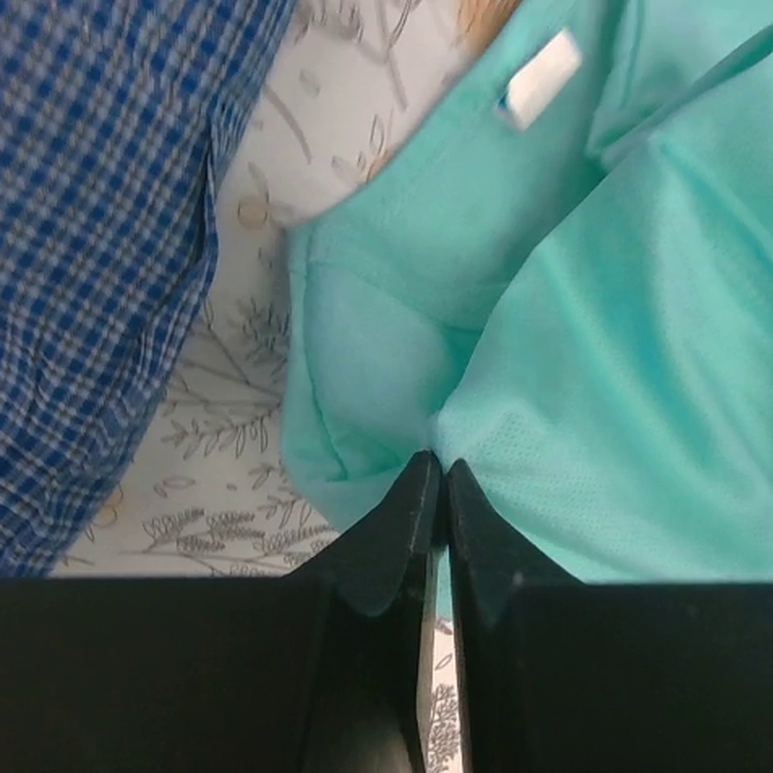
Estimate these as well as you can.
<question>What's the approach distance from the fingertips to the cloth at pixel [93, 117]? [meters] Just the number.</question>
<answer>0.062</answer>
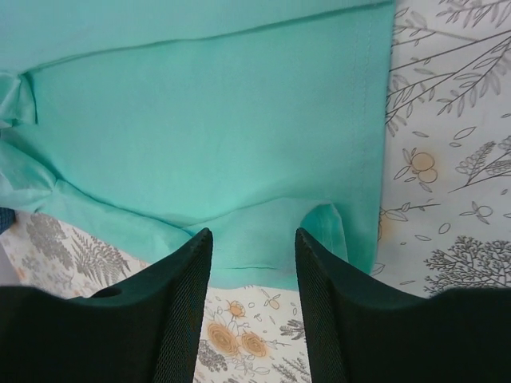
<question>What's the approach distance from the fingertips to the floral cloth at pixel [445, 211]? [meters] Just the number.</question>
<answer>0.015</answer>
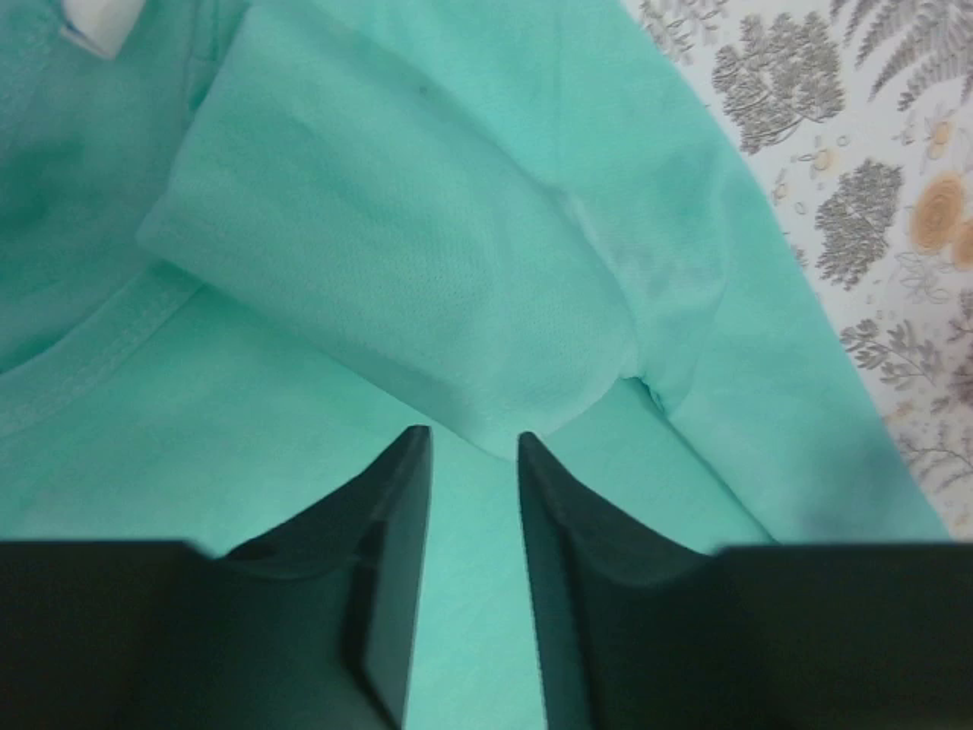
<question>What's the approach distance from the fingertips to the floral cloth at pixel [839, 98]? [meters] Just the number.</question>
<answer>0.179</answer>
